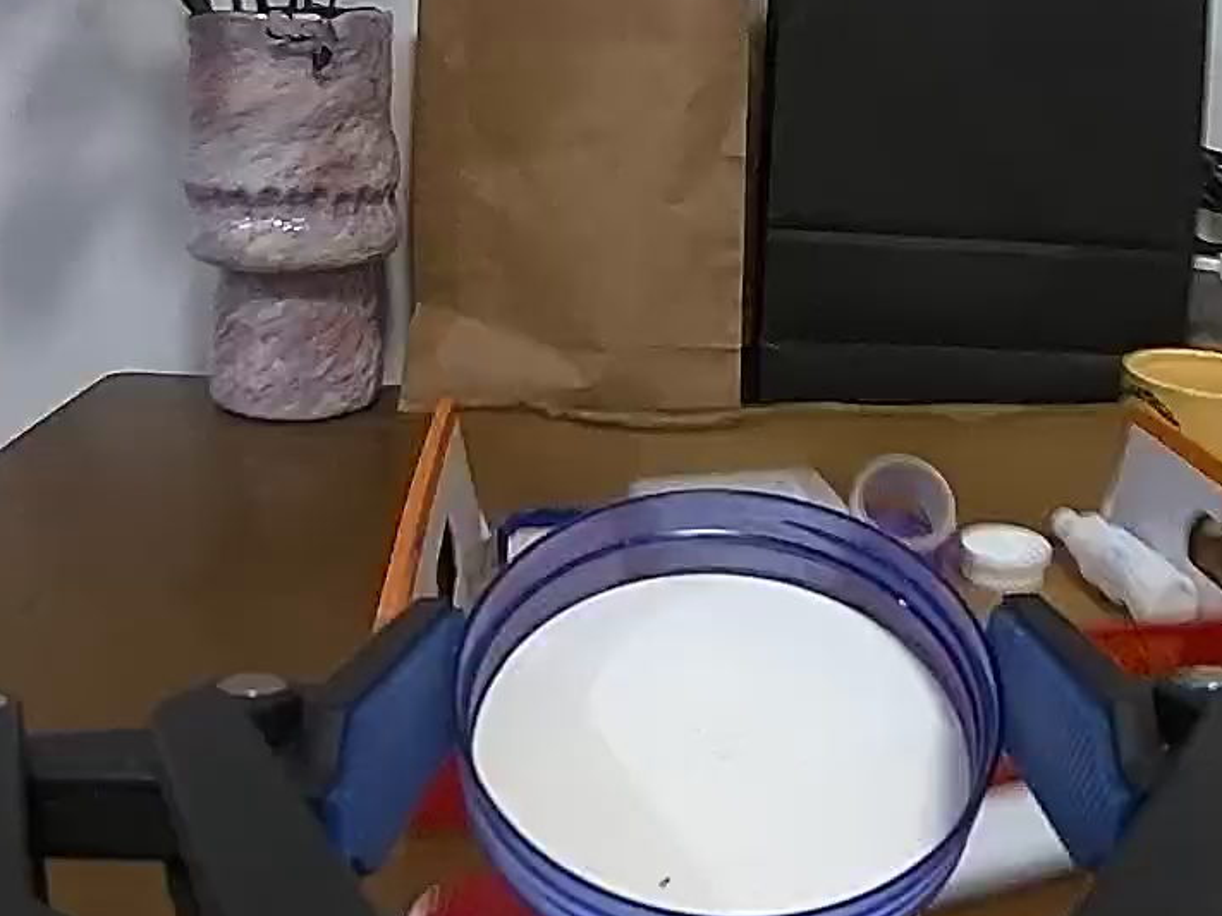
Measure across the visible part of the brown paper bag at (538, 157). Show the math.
Real size: about 20.4 cm
Edge pixels: (413, 153), (745, 164)
Size in pixels = sqrt((745 - 413)^2 + (164 - 153)^2) = 332 px
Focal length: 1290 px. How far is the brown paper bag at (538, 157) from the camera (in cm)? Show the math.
Depth = focal length * real size / size in pixels = 1290 * 20.4 / 332 = 79.3 cm
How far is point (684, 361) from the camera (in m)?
0.746
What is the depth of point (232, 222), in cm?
68.8
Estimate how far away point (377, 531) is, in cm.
58.3
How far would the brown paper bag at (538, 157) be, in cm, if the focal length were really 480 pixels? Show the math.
Depth = focal length * real size / size in pixels = 480 * 20.4 / 332 = 29.5 cm
